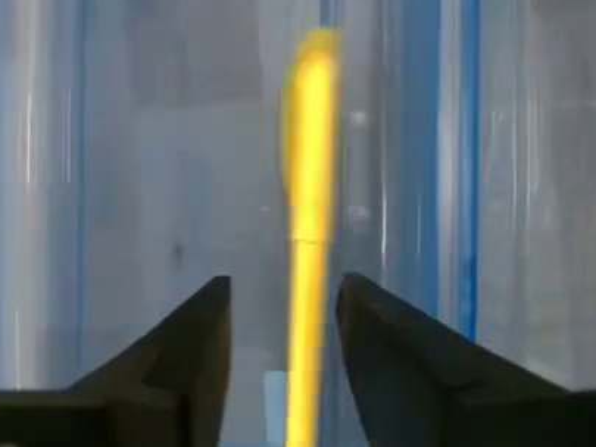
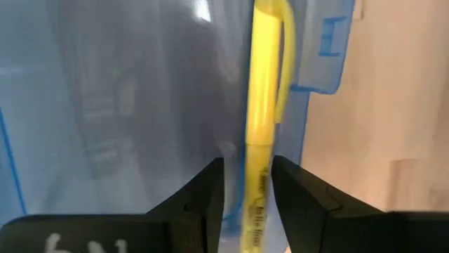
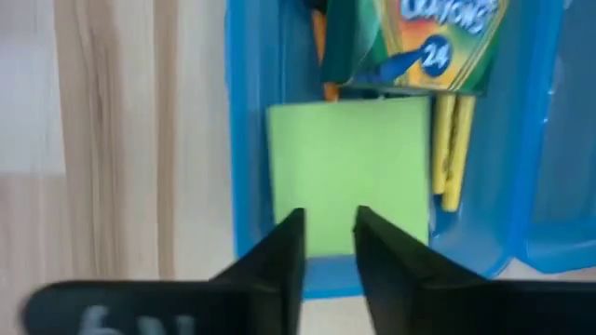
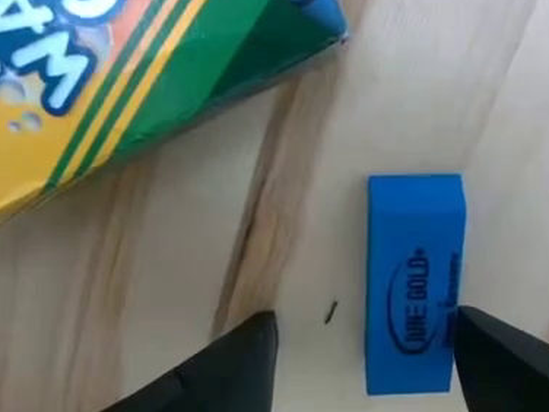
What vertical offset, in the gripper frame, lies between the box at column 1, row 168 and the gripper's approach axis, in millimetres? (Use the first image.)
up by 11

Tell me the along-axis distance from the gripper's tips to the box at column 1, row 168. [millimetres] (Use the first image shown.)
70

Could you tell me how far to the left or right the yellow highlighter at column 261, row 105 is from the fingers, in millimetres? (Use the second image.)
right by 4

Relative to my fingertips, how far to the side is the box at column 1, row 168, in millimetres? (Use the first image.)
left by 97

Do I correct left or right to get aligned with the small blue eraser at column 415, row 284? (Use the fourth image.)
right

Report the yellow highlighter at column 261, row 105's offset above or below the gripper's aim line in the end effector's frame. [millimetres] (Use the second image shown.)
up by 31

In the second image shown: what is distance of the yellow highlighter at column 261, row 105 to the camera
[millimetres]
95

